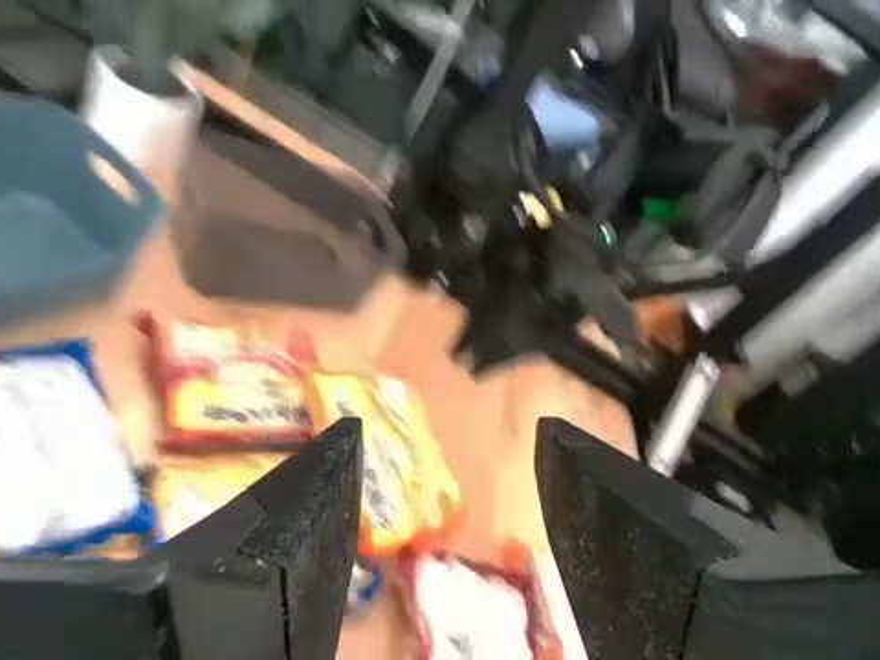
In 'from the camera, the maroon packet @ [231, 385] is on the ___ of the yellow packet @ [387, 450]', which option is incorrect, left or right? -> Right
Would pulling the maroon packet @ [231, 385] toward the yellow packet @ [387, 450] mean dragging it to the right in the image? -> Yes
